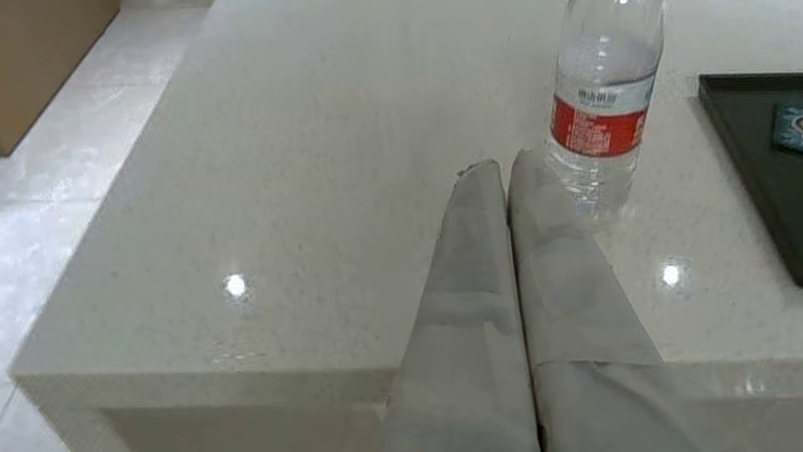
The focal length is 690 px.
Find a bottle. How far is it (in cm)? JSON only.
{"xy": [612, 20], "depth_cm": 39.9}
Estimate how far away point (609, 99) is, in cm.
42.4
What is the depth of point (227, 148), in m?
0.568
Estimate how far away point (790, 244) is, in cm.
45.4
